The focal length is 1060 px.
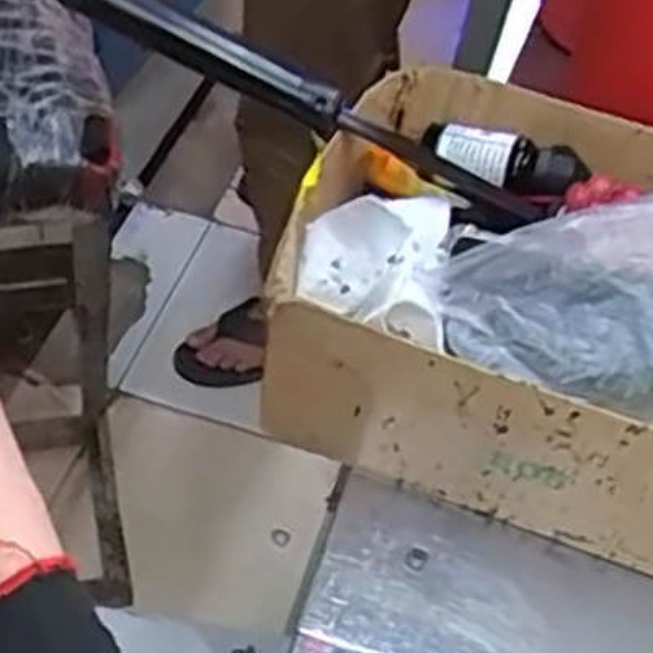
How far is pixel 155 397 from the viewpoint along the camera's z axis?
1.45 metres

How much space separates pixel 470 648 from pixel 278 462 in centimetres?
90.2

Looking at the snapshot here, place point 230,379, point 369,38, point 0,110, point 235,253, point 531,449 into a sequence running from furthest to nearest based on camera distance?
1. point 235,253
2. point 230,379
3. point 369,38
4. point 0,110
5. point 531,449

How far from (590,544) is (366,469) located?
0.11 metres

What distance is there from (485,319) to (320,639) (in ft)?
0.53

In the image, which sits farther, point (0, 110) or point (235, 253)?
point (235, 253)

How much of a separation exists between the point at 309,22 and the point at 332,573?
833 millimetres

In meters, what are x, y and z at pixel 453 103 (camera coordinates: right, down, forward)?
(0.069, -0.121, 0.594)

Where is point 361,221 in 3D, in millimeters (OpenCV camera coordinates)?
(16, -48, 496)

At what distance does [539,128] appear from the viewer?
0.60 meters

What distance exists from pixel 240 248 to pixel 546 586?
1177 millimetres

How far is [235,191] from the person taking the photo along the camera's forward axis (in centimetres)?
165.5

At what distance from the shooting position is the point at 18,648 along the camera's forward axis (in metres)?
0.27

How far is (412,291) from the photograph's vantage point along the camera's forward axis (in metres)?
0.46

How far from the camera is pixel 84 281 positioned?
35.18 inches

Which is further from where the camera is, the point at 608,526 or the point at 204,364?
the point at 204,364

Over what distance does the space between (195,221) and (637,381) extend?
125.7 cm

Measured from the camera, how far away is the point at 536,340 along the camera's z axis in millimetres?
473

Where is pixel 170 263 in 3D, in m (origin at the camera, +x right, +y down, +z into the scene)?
(-0.245, -0.098, 1.669)

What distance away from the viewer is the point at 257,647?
0.51 m

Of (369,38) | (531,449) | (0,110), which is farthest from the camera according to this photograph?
(369,38)

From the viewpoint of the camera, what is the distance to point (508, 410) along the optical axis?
451 millimetres

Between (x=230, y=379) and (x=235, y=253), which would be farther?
(x=235, y=253)
